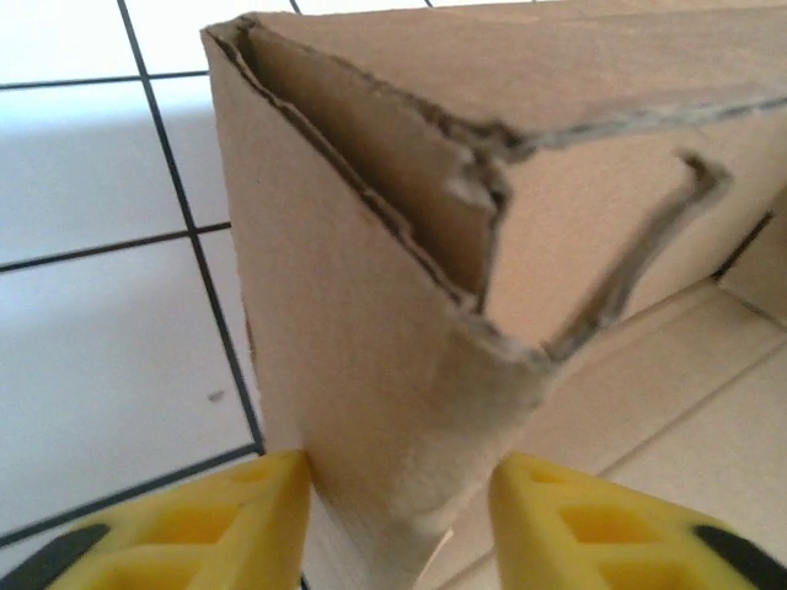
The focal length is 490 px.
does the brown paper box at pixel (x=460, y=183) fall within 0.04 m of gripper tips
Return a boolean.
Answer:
false
